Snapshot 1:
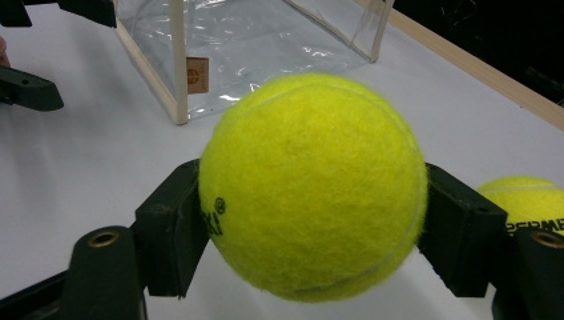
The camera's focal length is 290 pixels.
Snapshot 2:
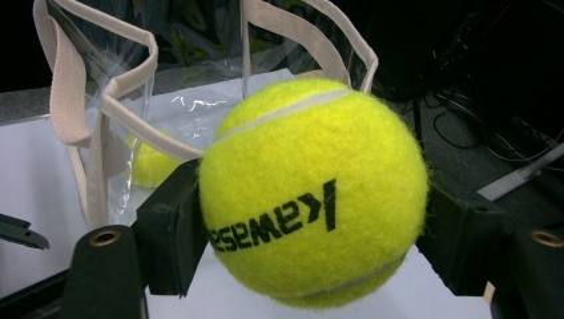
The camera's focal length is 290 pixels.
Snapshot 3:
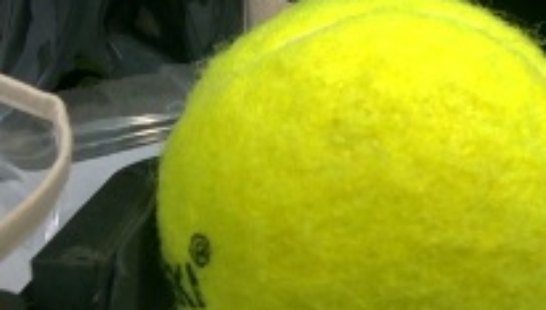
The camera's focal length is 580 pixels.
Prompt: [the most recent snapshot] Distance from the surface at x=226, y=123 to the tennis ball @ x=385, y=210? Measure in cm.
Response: Best guess: 2.2 centimeters.

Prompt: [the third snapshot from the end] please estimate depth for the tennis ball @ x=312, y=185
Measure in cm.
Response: The tennis ball @ x=312, y=185 sits about 6.3 centimeters away.

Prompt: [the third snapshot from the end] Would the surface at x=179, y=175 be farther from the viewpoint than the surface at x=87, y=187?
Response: No

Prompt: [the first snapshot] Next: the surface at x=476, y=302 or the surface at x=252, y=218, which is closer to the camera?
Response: The closer one is the surface at x=252, y=218.

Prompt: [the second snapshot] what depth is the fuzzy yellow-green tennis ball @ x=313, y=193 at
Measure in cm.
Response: Somewhere near 6.4 centimeters.

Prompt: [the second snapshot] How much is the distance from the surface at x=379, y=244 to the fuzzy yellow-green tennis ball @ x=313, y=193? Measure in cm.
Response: Roughly 2.0 centimeters.

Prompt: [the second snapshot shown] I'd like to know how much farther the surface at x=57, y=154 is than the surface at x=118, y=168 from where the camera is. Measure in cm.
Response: Depth difference is 16.8 centimeters.

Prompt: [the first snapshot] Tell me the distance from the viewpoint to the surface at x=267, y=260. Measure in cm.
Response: The depth is 6.7 centimeters.

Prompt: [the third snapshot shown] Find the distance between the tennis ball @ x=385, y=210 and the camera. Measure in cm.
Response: It's about 6.3 centimeters away.

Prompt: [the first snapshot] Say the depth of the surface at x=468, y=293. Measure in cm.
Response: About 7.2 centimeters from the camera.

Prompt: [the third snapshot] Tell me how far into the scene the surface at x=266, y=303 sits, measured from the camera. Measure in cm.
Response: It's roughly 6.9 centimeters from the lens.

